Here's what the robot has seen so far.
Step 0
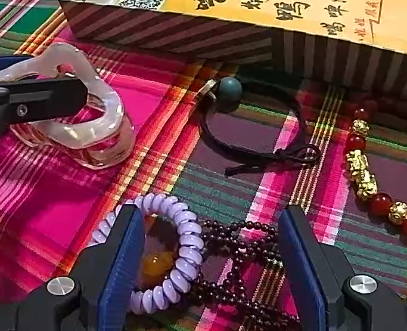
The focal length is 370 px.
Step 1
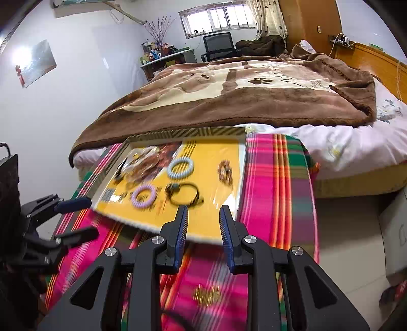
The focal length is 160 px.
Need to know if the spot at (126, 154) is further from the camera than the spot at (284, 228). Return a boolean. True
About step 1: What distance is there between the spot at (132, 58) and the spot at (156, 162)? 2309 millimeters.
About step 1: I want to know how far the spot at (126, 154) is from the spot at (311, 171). 498 millimeters.
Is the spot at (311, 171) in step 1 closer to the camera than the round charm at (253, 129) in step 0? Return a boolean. False
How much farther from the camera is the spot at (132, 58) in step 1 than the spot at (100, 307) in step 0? 1608 millimeters.
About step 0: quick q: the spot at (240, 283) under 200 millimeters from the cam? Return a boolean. True
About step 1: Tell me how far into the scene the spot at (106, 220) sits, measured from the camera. 268 millimeters.
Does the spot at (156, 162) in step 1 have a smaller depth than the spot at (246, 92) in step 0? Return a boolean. False
